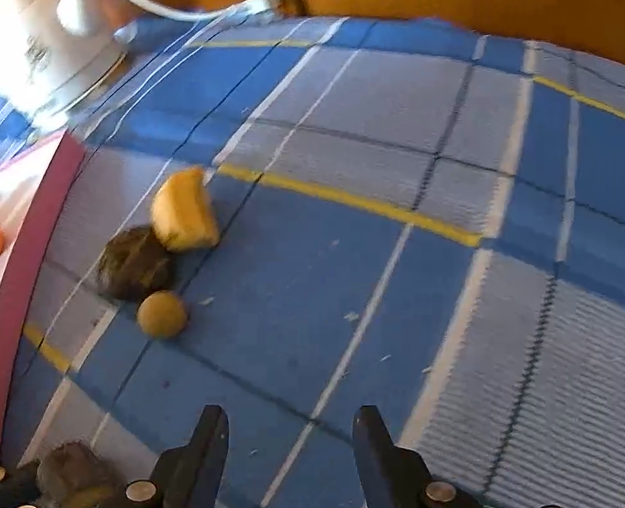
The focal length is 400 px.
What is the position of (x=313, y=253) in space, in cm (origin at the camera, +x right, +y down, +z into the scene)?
(0.0, 0.0, 20.0)

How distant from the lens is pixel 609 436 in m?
0.12

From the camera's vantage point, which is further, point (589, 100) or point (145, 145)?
point (145, 145)

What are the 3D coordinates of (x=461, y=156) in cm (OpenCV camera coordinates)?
(8.6, -5.8, 21.3)

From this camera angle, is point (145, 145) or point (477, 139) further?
point (145, 145)

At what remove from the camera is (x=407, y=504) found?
2.70 inches

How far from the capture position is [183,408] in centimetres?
16.8

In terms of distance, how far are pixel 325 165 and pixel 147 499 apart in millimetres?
200

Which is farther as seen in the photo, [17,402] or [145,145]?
[145,145]

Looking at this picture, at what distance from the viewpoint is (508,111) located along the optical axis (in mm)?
226

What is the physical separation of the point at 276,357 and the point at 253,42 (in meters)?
0.31

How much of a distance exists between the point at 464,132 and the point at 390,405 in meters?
0.17

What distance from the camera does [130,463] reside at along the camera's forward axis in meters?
0.16

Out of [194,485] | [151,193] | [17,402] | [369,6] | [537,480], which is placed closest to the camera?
[194,485]

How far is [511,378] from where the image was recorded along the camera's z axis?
0.477 feet

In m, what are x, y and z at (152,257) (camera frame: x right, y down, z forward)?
(-0.084, 0.000, 0.198)

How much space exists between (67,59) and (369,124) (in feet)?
1.10

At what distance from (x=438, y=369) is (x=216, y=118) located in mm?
235

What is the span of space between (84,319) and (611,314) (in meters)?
0.29

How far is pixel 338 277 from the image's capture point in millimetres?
189

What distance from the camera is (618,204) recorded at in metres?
0.17

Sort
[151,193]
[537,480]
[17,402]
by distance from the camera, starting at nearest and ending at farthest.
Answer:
1. [537,480]
2. [17,402]
3. [151,193]

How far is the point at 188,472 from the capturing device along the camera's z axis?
0.08 meters
